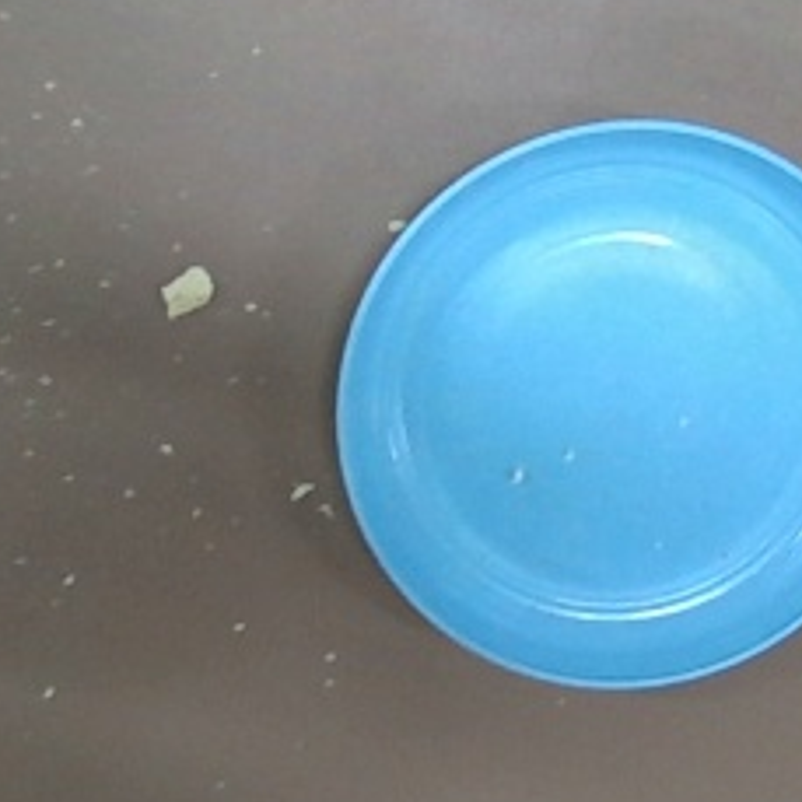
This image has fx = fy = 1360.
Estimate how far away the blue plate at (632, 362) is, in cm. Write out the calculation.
Actual size ≈ 19.9 cm
Edges: (626, 124), (626, 684)
Size in the image = 684 - 124 = 560 px
Depth = focal length · actual size / size in the image = 1360 · 19.9 / 560 = 48.3 cm
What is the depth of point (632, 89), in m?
0.463
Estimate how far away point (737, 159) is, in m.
0.453
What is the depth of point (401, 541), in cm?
47.3
